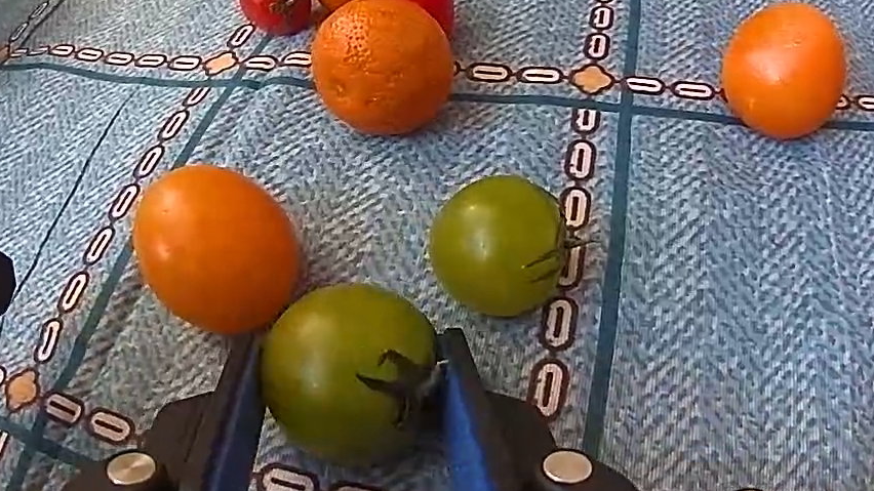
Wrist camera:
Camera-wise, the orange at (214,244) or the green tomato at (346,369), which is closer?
The green tomato.
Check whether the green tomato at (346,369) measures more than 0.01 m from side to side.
Yes.
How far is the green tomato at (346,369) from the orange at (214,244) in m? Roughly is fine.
Roughly 0.04 m.
